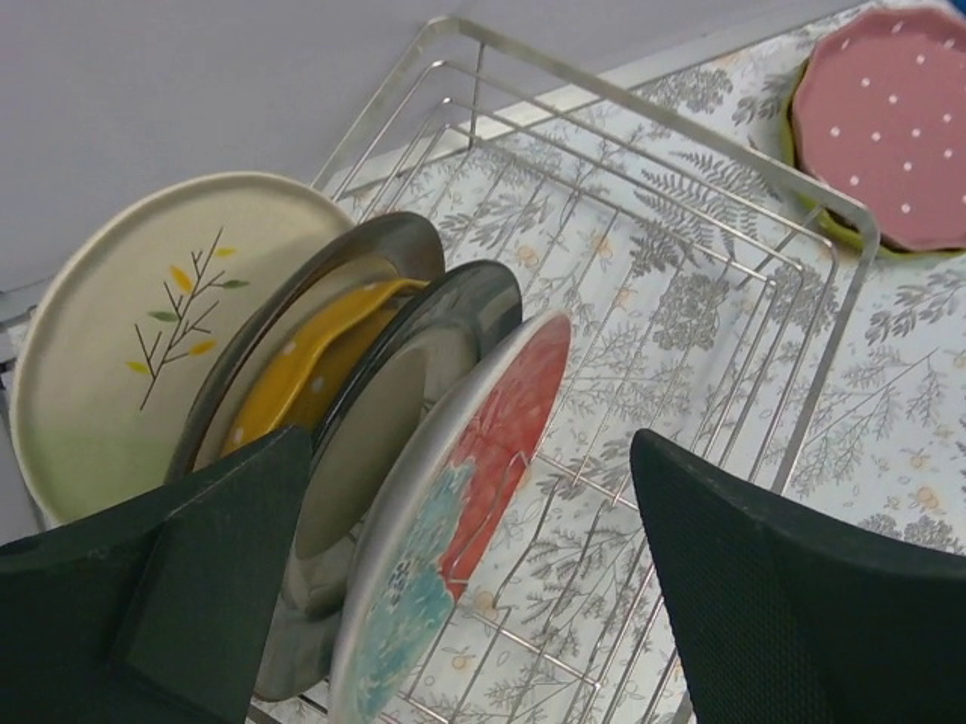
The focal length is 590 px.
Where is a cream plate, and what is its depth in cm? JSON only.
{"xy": [132, 323], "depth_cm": 25.9}
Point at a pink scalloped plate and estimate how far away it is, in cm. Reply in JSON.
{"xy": [880, 98], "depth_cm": 45.4}
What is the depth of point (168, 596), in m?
0.08
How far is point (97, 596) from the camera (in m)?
0.07
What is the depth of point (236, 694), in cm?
10.6
